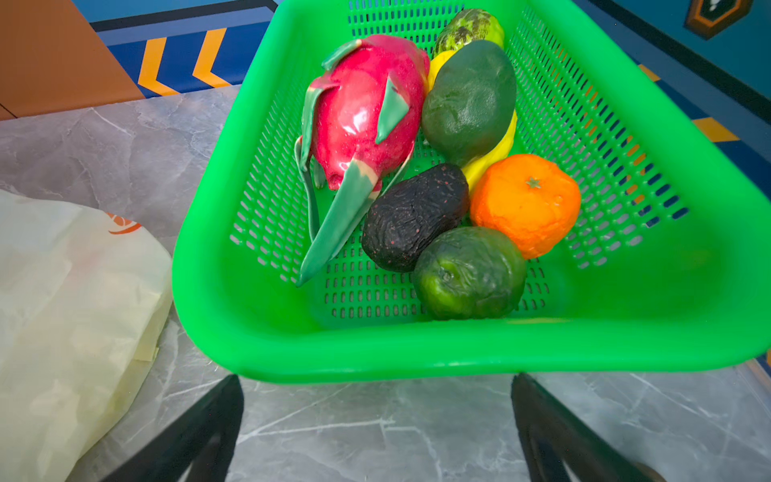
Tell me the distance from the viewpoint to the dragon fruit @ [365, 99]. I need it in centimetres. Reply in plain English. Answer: From the viewpoint of this photo, the dragon fruit @ [365, 99] is 17.4 cm away.
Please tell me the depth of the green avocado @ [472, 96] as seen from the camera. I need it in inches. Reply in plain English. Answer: Looking through the camera, the green avocado @ [472, 96] is about 6.6 in away.
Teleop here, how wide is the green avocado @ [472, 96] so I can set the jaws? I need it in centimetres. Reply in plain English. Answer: The width of the green avocado @ [472, 96] is 5.4 cm.
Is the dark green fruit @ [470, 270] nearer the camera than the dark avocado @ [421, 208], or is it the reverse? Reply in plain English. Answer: Of the dark green fruit @ [470, 270] and the dark avocado @ [421, 208], the camera is closer to the dark green fruit.
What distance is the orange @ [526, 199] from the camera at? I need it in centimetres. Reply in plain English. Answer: The depth of the orange @ [526, 199] is 16.6 cm.
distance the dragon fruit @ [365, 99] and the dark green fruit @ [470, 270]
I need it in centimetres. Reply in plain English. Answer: The straight-line distance between the dragon fruit @ [365, 99] and the dark green fruit @ [470, 270] is 11.8 cm.
